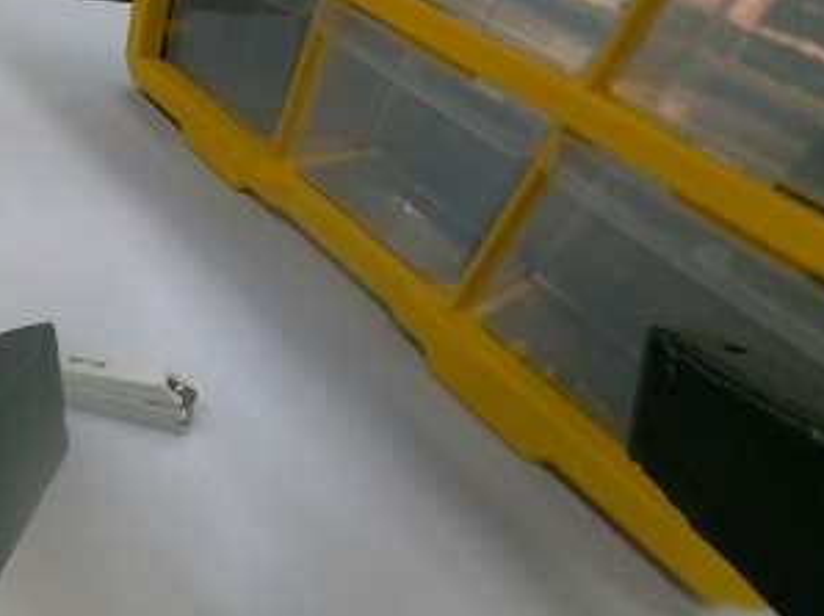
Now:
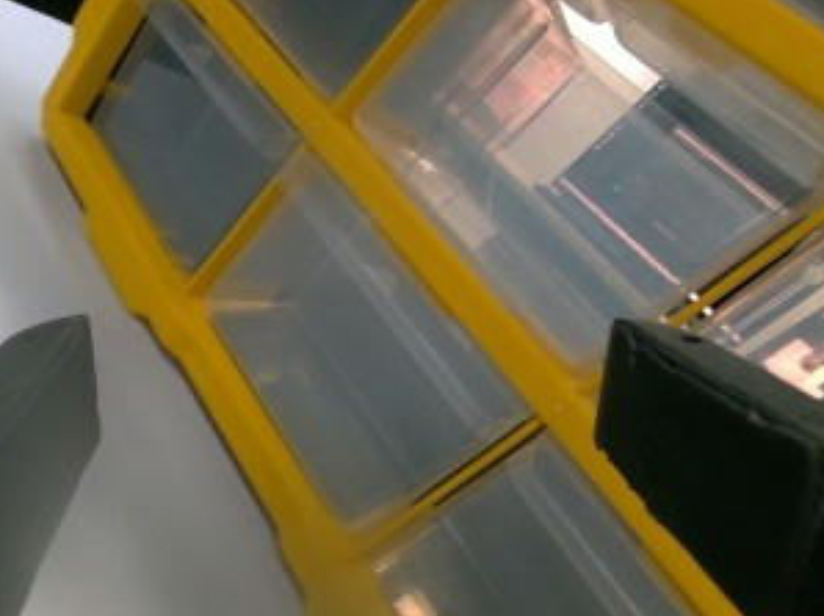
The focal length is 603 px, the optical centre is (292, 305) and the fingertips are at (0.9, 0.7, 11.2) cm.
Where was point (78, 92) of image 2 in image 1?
[149, 37]
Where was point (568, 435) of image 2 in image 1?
[583, 125]
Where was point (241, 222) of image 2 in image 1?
[297, 79]
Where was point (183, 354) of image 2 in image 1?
[285, 204]
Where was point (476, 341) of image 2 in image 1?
[498, 86]
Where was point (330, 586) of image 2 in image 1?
[442, 333]
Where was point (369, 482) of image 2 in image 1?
[449, 246]
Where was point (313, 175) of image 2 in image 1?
[340, 15]
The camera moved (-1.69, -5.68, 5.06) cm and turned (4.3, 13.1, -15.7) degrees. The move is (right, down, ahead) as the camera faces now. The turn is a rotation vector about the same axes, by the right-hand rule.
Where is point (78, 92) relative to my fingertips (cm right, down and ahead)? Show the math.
In image 1: (149, 37)
Lens distortion: small
Without the rotation = (149, 37) rotated by (-4.3, -13.1, 15.7) degrees = (80, 25)
Parallax in y = 25 - 92 = -67 px
Pixels from centre = 25 - 305 = -280 px
Depth = (focal length * move down - pixels from centre * move ahead) / parallax = (603 * (-5.68) - (-280) * 5.06) / (-67) = (-3425.04 - (-1416.8)) / (-67) = -2008.24 / (-67) = 30.0 cm
Right of the camera = (x - centre x) * depth / focal length = (78 - 292) * 30.0 / 603 = -10.6 cm
Down from the camera = (y - centre y) * depth / focal length = (92 - 305) * 30.0 / 603 = -10.6 cm
Offset = (right, down, depth) - fingertips = (-10.6, -10.6, 30.0) - (0.9, 0.7, 11.2) = (-11.5, -11.3, 18.8) cm
Is that point where the fingertips would close? no
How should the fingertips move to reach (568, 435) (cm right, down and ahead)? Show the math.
In image 1: (583, 125)
Lens distortion: small
Without the rotation = (583, 125) rotated by (-4.3, -13.1, 15.7) degrees = (453, 245)
Parallax in y = 245 - 435 = -190 px
Pixels from centre = 245 - 305 = -60 px
Depth = (focal length * move down - pixels from centre * move ahead) / parallax = (603 * (-5.68) - (-60) * 5.06) / (-190) = (-3425.04 - (-303.6)) / (-190) = -3121.44 / (-190) = 16.4 cm
Right of the camera = (x - centre x) * depth / focal length = (568 - 292) * 16.4 / 603 = 7.5 cm
Down from the camera = (y - centre y) * depth / focal length = (435 - 305) * 16.4 / 603 = 3.5 cm
Offset = (right, down, depth) - fingertips = (7.5, 3.5, 16.4) - (0.9, 0.7, 11.2) = (6.6, 2.8, 5.2) cm
Is that point where the fingertips would close? no
